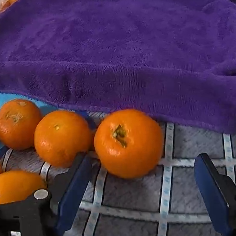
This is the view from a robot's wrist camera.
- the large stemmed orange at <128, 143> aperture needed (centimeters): 4
